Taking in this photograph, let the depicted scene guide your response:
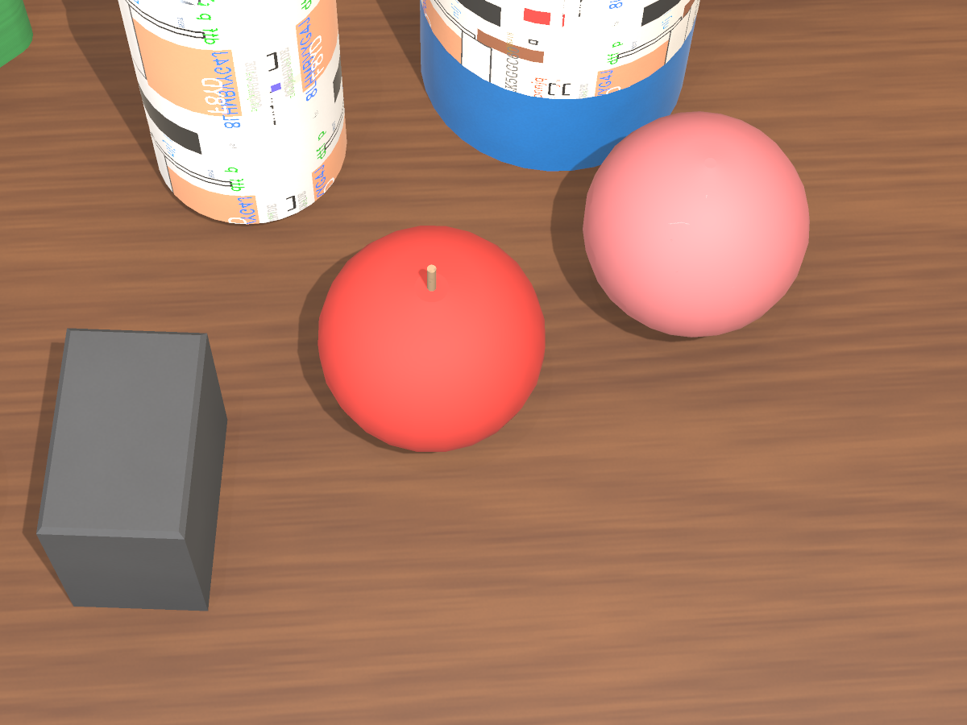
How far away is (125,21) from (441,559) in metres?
0.176

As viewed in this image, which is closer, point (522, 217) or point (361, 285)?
point (361, 285)

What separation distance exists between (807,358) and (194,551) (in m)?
0.198

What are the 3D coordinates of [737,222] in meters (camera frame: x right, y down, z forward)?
(0.071, -0.039, 0.516)

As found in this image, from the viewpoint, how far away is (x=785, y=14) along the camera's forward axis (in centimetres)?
62.7

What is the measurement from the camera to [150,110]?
0.546 m

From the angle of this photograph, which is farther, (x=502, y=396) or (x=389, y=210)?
(x=389, y=210)

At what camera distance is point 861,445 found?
0.554 meters

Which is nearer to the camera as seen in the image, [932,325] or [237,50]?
[237,50]

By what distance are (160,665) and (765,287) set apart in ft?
0.661

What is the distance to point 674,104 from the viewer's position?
605 millimetres

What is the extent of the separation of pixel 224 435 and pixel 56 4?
0.174 m

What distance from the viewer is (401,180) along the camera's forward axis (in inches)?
23.34

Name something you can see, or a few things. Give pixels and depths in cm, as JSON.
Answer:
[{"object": "block", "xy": [134, 470], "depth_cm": 48.2}]

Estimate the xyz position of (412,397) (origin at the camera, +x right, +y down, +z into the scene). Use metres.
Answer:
(-0.019, 0.010, 0.505)

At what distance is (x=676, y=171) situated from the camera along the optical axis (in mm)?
519

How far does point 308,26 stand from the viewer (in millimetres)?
507

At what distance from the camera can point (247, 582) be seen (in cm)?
53.0
